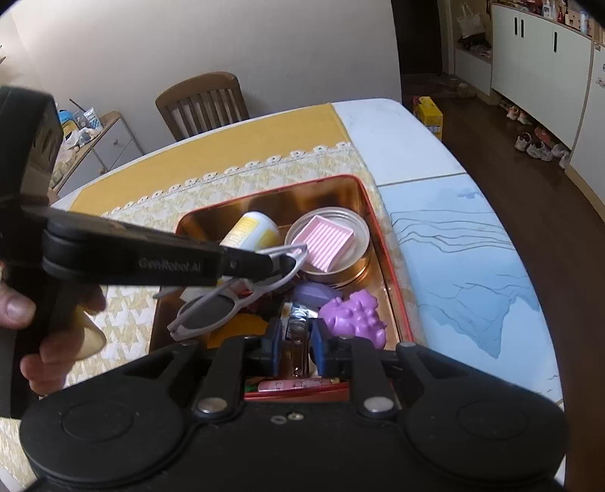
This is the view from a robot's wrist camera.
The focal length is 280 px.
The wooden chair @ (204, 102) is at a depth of 1016 millimeters.
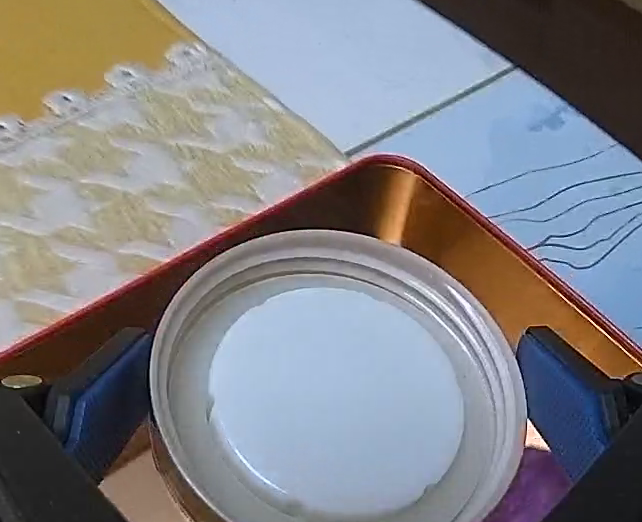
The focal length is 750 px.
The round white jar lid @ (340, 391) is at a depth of 132 millimeters.
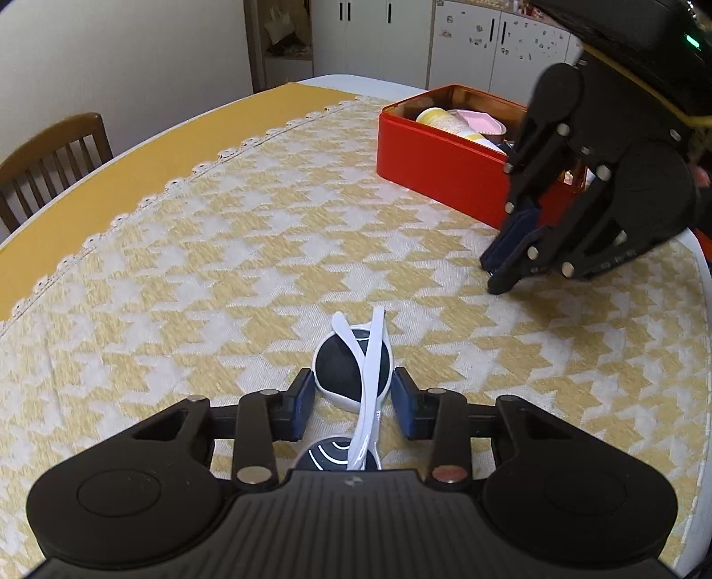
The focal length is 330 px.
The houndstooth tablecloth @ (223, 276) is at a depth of 215 millimeters.
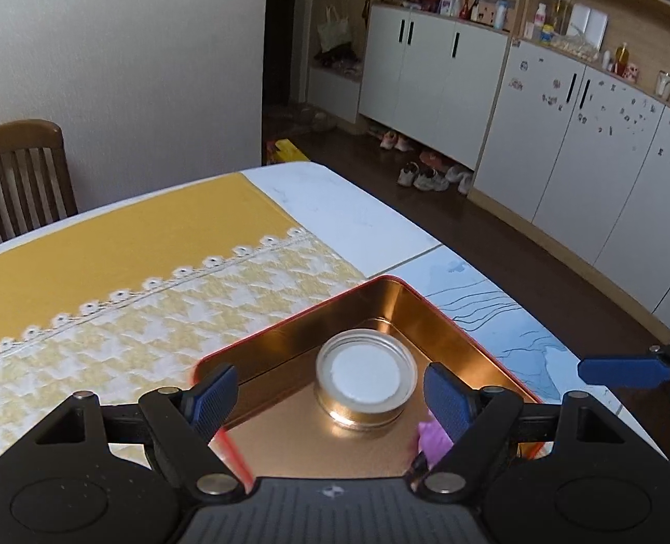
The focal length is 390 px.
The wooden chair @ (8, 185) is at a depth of 766 millimeters.
